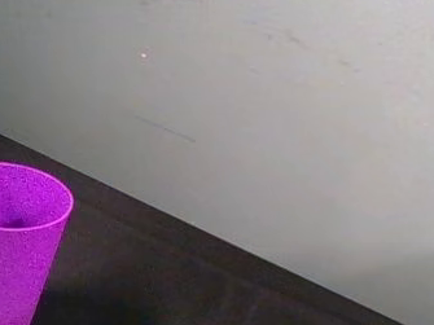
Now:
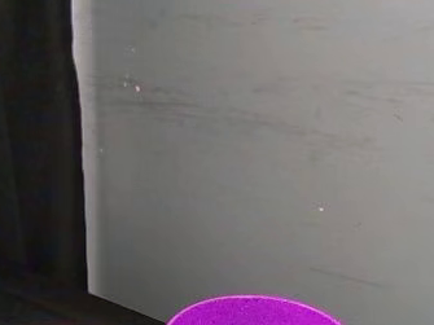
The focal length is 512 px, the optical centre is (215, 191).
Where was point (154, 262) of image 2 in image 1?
out of view
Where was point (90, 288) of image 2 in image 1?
out of view
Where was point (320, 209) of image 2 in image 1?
[142, 54]
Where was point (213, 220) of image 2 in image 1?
[35, 48]
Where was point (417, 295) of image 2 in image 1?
[212, 148]
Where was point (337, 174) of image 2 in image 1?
[164, 22]
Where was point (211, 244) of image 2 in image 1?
[30, 72]
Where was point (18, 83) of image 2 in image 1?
out of view
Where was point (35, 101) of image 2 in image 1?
out of view
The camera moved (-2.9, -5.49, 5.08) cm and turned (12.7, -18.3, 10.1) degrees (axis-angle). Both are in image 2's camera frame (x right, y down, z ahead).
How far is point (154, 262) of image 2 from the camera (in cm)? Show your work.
In image 1: out of view, so can't triangulate
Depth by eye ~ 90.0 cm
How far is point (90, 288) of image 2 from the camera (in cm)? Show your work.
In image 1: out of view, so can't triangulate
Depth by eye ~ 97.4 cm
